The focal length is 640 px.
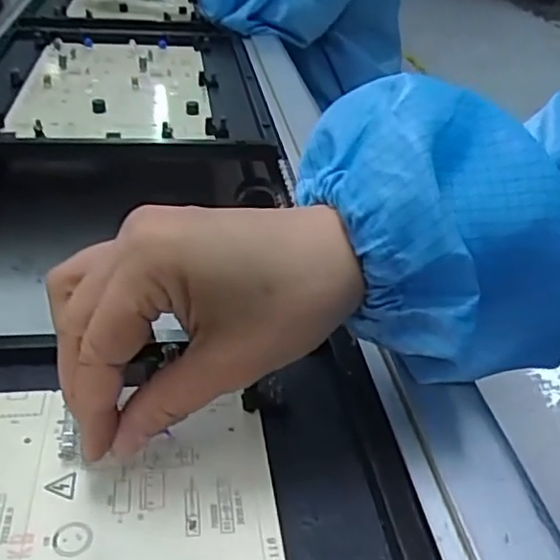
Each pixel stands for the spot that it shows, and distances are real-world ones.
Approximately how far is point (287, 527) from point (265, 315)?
0.080m

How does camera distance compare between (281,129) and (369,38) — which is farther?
(369,38)

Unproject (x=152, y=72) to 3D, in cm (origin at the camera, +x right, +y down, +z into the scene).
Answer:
(-12.8, -21.0, 64.8)

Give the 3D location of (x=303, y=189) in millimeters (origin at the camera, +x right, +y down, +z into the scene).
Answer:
(10, -39, 275)

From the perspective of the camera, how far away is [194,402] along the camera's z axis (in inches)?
9.12

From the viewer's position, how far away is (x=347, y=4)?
82.2 centimetres

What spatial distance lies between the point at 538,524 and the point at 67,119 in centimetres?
45.7

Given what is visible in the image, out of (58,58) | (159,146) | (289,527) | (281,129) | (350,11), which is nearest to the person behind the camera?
(289,527)

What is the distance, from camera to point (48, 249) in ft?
2.284

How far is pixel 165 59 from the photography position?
68.4 cm

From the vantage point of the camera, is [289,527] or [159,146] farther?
[159,146]

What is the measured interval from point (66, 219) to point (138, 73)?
0.548 ft

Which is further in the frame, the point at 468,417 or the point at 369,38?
the point at 369,38

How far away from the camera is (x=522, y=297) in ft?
0.876

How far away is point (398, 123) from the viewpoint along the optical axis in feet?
0.771

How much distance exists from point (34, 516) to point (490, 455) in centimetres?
17.7

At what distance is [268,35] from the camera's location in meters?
0.756

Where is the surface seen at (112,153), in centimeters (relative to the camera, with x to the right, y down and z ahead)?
(-13.0, -9.8, 49.8)

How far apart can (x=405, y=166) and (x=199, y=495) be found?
143 millimetres

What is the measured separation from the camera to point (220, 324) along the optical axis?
8.66 inches

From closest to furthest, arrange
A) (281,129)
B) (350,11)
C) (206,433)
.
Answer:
(206,433), (281,129), (350,11)

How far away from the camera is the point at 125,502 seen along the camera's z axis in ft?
0.785

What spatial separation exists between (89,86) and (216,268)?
1.493 feet
